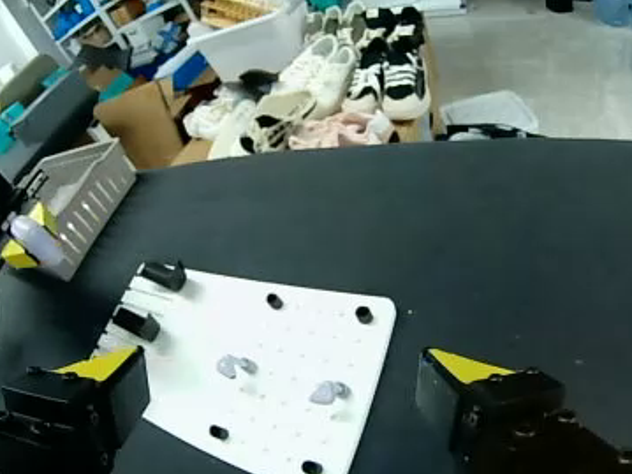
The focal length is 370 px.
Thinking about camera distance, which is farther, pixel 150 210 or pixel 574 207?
pixel 150 210

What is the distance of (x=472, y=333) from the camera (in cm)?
25.1

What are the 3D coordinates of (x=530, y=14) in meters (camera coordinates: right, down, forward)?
(1.563, -1.520, 1.957)

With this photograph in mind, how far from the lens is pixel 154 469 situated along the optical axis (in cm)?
25.3

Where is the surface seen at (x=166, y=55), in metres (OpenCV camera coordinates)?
(-1.401, -1.725, 3.021)

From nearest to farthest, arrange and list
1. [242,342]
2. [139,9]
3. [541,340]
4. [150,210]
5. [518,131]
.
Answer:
[541,340]
[242,342]
[150,210]
[518,131]
[139,9]

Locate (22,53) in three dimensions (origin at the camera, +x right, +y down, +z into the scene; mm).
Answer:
(-3710, -2313, 3191)

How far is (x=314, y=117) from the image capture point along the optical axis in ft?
2.920

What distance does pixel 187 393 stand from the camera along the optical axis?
0.938 ft

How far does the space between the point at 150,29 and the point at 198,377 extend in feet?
12.538

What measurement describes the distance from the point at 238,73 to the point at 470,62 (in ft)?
4.463

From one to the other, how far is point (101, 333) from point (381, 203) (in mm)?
348

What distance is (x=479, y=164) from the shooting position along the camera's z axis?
1.135 ft

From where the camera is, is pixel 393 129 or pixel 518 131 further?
pixel 518 131

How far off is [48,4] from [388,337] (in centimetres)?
565.3

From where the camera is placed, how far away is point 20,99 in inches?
97.83

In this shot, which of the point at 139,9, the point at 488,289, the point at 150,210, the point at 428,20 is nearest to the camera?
the point at 488,289

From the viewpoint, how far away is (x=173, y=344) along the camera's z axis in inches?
12.76

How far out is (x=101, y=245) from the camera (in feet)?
1.603

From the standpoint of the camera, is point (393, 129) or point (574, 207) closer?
point (574, 207)

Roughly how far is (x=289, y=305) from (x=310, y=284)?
30 millimetres

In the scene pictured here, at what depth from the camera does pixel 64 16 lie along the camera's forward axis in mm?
3239

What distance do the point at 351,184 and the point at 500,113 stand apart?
54.10 inches
